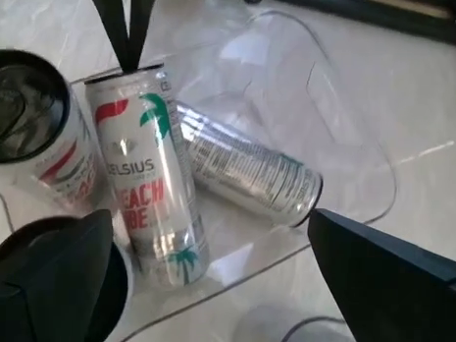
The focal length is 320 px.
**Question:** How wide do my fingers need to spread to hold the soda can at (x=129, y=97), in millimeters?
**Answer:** Probably around 55 millimeters.

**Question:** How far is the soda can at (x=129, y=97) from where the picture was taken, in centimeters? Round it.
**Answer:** It's roughly 20 centimeters from the lens.

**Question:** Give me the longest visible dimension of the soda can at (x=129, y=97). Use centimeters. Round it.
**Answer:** 16 centimeters or so.

